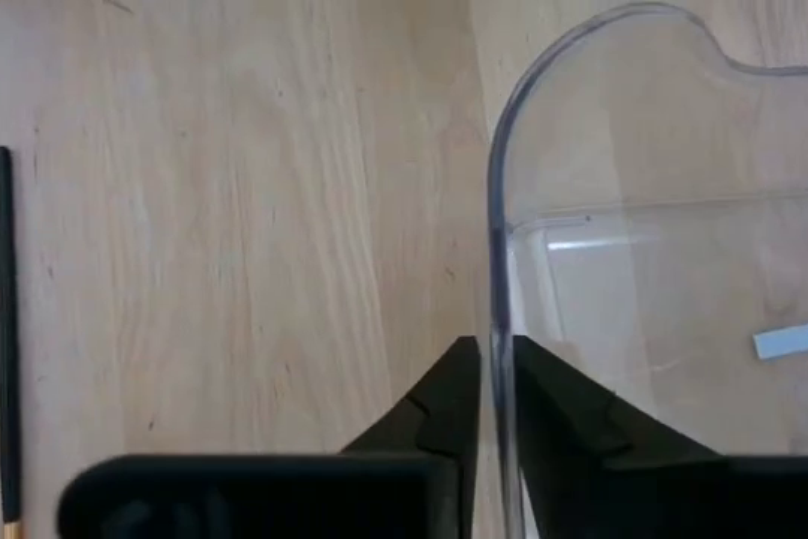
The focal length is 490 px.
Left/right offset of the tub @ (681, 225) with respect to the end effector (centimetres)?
right 7.6 centimeters
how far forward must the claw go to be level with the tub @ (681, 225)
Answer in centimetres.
7.8 centimeters
